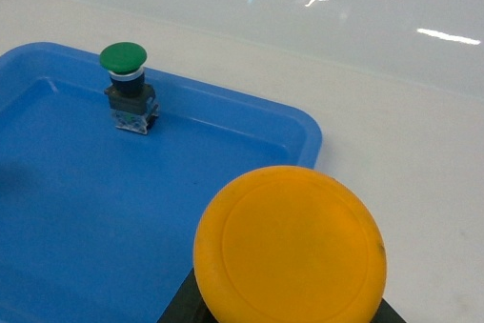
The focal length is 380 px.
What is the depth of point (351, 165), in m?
0.348
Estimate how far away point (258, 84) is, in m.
0.421
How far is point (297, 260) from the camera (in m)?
0.071
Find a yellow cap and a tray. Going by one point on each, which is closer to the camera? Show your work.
Yellow cap: at (290, 259), depth ≈ 7.1 cm
Tray: at (59, 264), depth ≈ 27.2 cm
Compare the depths: 7.1 < 27.2
Closer: yellow cap
